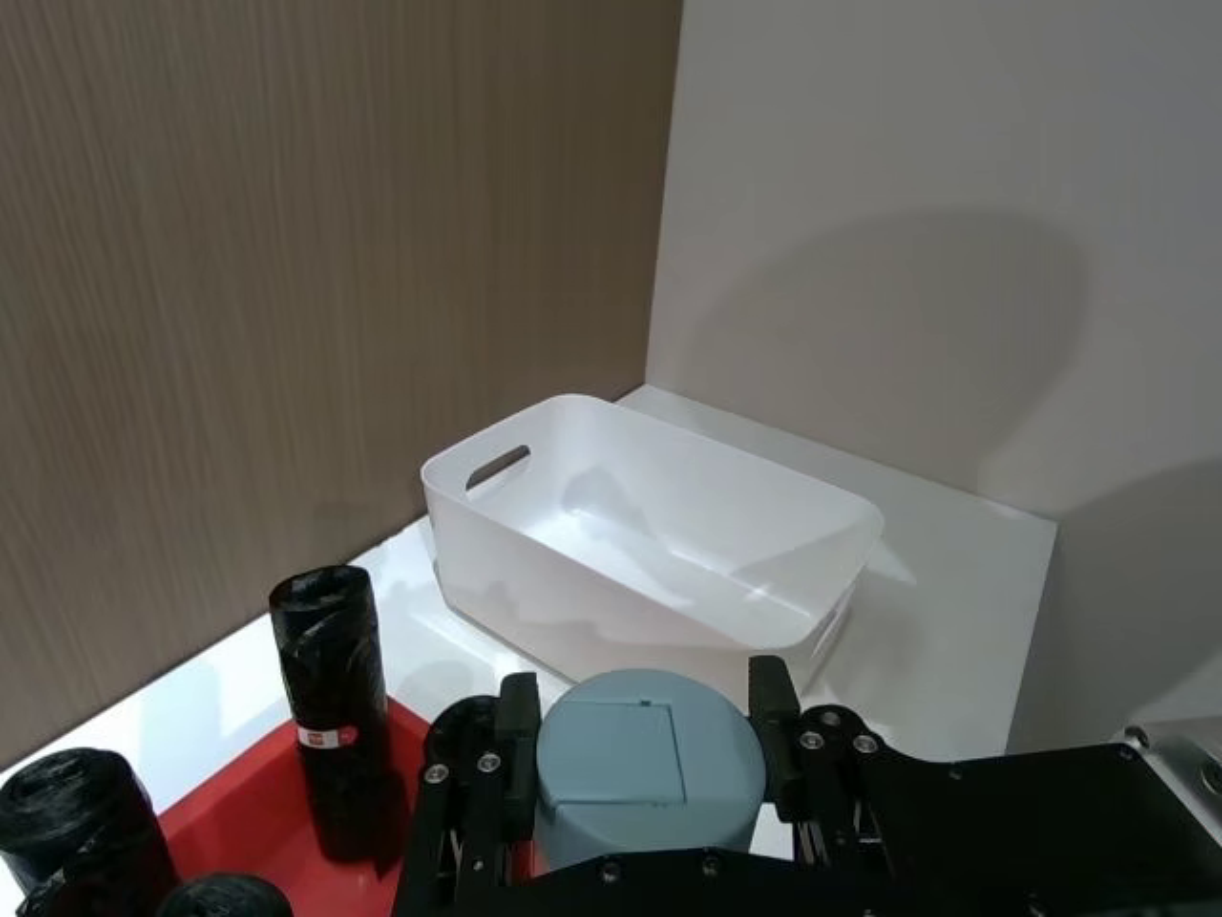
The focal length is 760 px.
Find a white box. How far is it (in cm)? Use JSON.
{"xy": [634, 543], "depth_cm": 67.2}
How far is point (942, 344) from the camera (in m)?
0.74
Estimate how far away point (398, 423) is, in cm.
62.6
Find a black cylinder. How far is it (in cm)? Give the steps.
Location: (325, 616)
Opposite edges: (299, 726), (385, 711)
Apparent size = √((385 - 299)² + (726 - 711)²) = 87 px
Physical size ≈ 4.2 cm
Distance from the camera = focal length × physical size / apparent size = 760 × 4.2 / 87 = 36.7 cm
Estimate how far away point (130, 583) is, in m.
0.47
